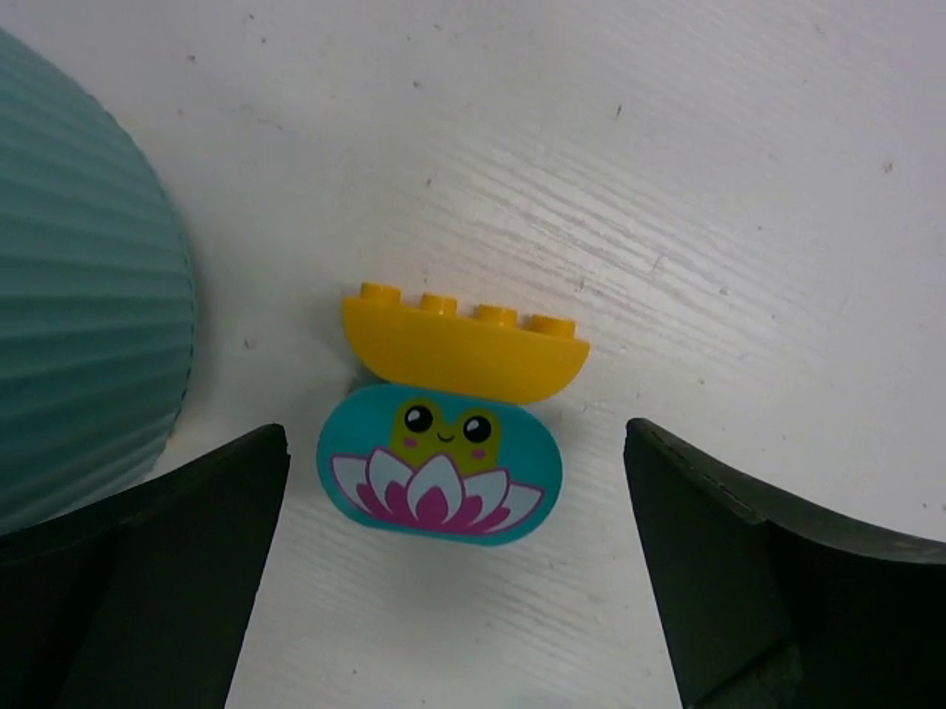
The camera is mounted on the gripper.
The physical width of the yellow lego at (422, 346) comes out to 2 cm.
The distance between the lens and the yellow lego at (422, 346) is 15 cm.
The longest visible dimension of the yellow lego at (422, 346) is 6 cm.
